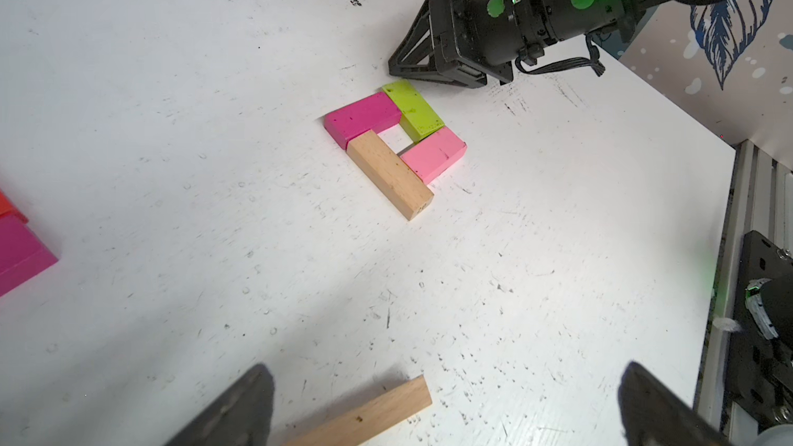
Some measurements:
**Please say if the lime-green block seen at (414, 111) is on the left or right of the tool.**
left

**Robot, how far forward along the tool axis is the lime-green block seen at (414, 111) from your fingertips (mm)? Number only.**
249

**pointing line of jaws within 40 mm of the loose tan block seen at (353, 427)
Write 1 for yes and 0 for no.**
0

